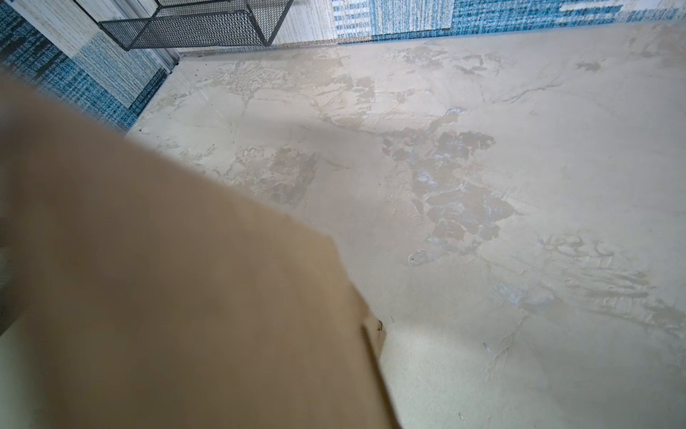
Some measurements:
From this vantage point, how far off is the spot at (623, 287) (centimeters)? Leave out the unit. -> 19.6
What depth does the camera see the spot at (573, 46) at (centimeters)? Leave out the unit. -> 31.0
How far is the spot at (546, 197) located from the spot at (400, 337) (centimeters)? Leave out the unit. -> 19.4
